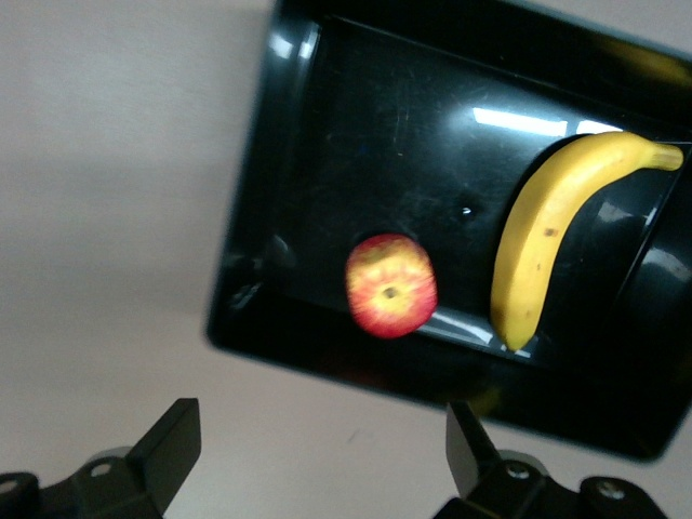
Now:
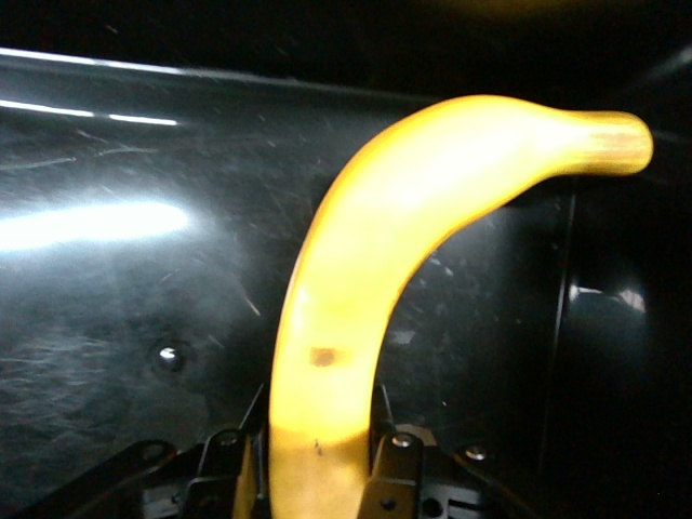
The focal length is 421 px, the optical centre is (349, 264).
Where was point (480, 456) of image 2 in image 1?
on the gripper
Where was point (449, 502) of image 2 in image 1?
on the gripper
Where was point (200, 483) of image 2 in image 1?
on the gripper
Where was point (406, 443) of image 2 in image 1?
on the gripper
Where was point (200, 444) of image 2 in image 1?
on the gripper
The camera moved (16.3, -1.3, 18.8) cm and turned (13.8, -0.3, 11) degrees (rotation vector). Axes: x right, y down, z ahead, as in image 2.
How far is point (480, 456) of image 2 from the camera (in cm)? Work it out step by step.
Same point in image 1: it moves with the camera, so can't triangulate
Depth by eye ≈ 10.8 cm
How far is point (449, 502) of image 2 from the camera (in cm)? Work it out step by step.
Same point in image 1: it moves with the camera, so can't triangulate
Depth by eye ≈ 10.6 cm
